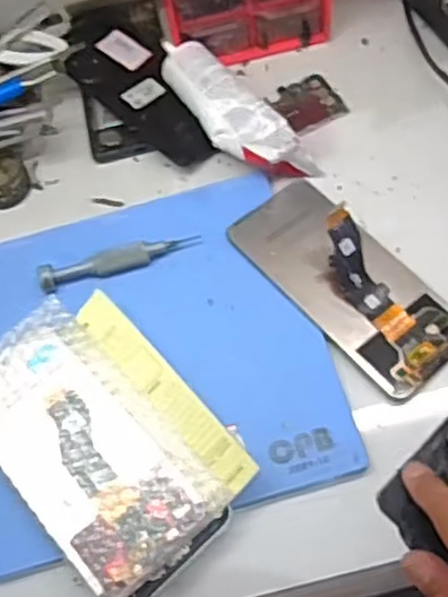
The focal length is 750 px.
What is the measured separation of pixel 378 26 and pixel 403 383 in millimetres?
310

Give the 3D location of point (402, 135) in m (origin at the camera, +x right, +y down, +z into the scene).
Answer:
(0.129, -0.119, 0.536)

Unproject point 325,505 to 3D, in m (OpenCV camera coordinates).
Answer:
(0.056, 0.114, 0.415)

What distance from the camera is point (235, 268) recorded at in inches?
19.27

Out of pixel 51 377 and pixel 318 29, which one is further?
pixel 318 29

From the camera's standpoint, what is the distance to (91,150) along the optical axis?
21.91 inches

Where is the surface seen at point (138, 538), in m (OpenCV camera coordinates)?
(-0.045, 0.126, 0.398)

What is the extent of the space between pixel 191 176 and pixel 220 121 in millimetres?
45

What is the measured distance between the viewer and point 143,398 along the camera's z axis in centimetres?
43.7

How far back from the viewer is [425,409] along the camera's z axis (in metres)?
0.436

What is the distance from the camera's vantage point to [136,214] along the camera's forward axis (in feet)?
1.726

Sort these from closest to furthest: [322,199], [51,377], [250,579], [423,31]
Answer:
1. [250,579]
2. [51,377]
3. [322,199]
4. [423,31]

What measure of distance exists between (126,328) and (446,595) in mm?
230

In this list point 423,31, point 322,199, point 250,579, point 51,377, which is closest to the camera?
point 250,579

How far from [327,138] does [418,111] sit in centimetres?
7.0

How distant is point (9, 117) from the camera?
547 mm

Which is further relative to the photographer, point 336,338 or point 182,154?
point 182,154

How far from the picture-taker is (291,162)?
0.513m

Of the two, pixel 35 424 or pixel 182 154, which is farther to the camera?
pixel 182 154

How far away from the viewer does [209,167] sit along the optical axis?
53.9cm

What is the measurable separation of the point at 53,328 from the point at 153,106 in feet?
0.635

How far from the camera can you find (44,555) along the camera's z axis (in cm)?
40.7

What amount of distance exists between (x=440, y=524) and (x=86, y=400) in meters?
0.207
